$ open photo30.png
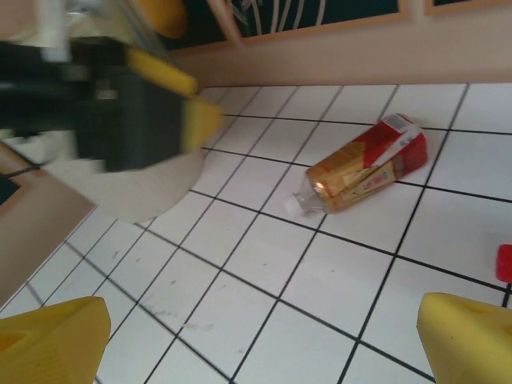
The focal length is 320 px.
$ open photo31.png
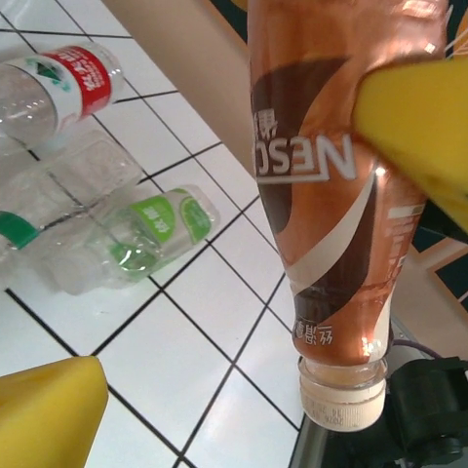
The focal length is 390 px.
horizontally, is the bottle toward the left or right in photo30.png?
right
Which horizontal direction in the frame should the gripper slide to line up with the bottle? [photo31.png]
left
